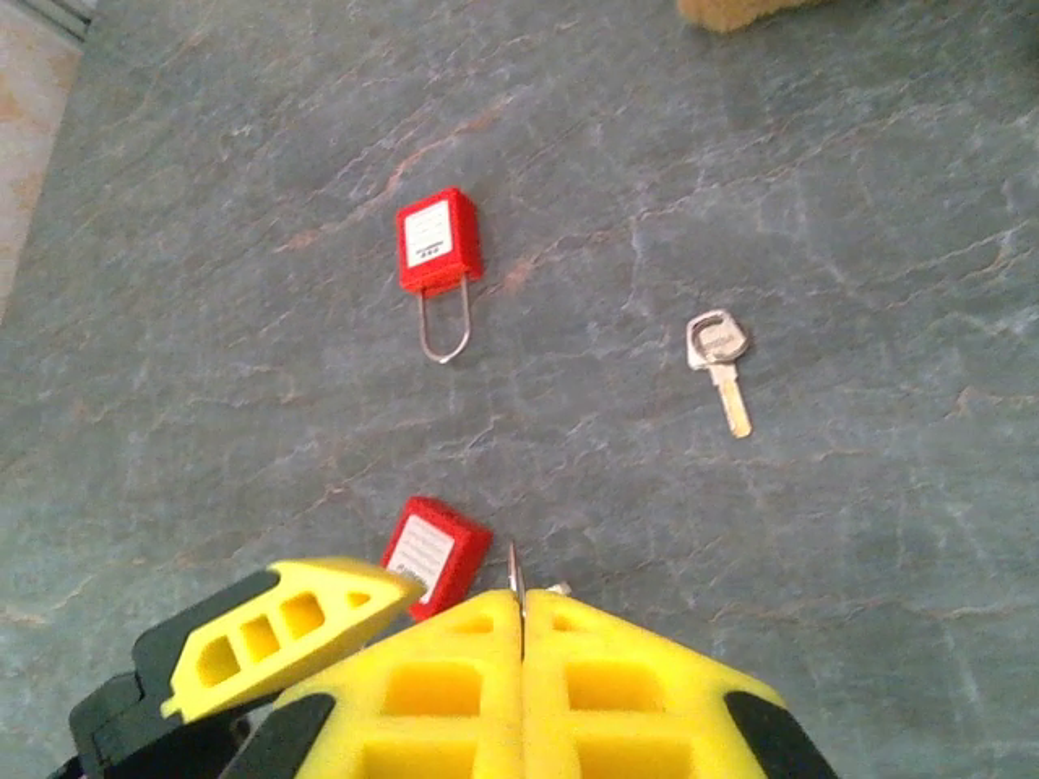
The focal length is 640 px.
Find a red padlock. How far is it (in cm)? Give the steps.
Location: (439, 234)
Edge pixels: (400, 277), (481, 274)
Apparent size = √((481 − 400)² + (277 − 274)²) = 81 px
Physical size ≈ 4.1 cm
Distance = focal length × physical size / apparent size = 640 × 4.1 / 81 = 32.4 cm
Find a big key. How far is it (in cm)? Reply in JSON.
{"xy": [716, 340], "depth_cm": 25.5}
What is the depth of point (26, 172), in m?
0.647
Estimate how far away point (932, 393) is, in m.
0.219
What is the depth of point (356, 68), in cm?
41.2
